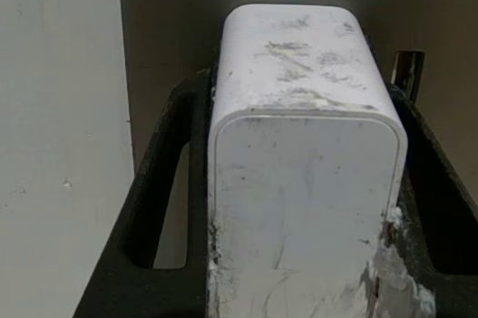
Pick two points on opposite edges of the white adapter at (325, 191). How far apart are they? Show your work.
Physical size: about 3.1 cm
Endpoints: (208, 183), (397, 197)
Size in pixels = sqrt((397 - 208)^2 + (197 - 183)^2) = 190 px
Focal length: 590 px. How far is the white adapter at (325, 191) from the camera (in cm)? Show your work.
Distance = focal length * physical size / size in pixels = 590 * 3.1 / 190 = 9.6 cm
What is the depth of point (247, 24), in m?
0.116
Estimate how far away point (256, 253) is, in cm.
10.1
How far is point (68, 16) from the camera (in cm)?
13.5
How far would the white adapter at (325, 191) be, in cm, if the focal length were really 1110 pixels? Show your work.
Distance = focal length * physical size / size in pixels = 1110 * 3.1 / 190 = 18.1 cm
